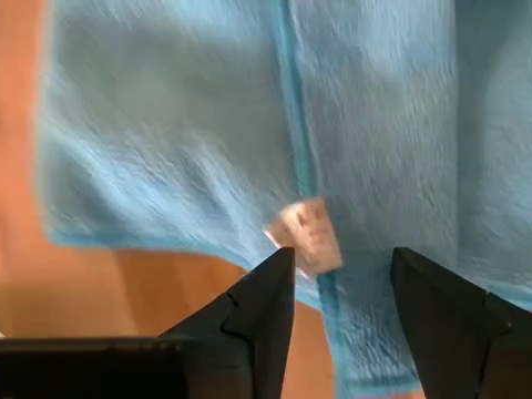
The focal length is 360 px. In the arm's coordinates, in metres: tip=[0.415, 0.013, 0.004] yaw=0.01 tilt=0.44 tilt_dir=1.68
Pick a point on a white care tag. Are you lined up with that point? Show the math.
White care tag: at (299, 231)
Going straight down, the gripper lands at: (348, 262)
Error right in the picture ≈ -0.017 m
Error up in the picture ≈ 0.010 m
Picture right, in the arm's axes = (cos(yaw), sin(yaw)) = (cos(0.01), sin(0.01)) = (1.000, 0.010)
Picture up, in the arm's axes = (-sin(yaw), cos(yaw)) = (-0.010, 1.000)
Move = error right × picture right + error up × picture up = -0.017 × (1.000, 0.010) + 0.010 × (-0.010, 1.000) = (-0.017, 0.010) m
New position = tip + move = (0.415, 0.013) + (-0.017, 0.010) = (0.398, 0.023) m
Distance to move = √((-0.017)² + 0.010²) = 0.01972 m
Lined up (within 0.02 m)? 0.01972 < 0.02, so yes
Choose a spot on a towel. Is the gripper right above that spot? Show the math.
Towel: at (233, 106)
Going straight down, the gripper lands at: (348, 262)
Error right in the picture ≈ -0.040 m
Error up in the picture ≈ 0.054 m
Picture right, in the arm's axes = (cos(yaw), sin(yaw)) = (cos(0.01), sin(0.01)) = (1.000, 0.010)
Picture up, in the arm's axes = (-sin(yaw), cos(yaw)) = (-0.010, 1.000)
Move = error right × picture right + error up × picture up = -0.040 × (1.000, 0.010) + 0.054 × (-0.010, 1.000) = (-0.041, 0.054) m
New position = tip + move = (0.415, 0.013) + (-0.041, 0.054) = (0.374, 0.067) m
Distance to move = √((-0.041)² + 0.054²) = 0.068 m
Lined up (within 0.02 m)? 0.068 ≥ 0.02, so no
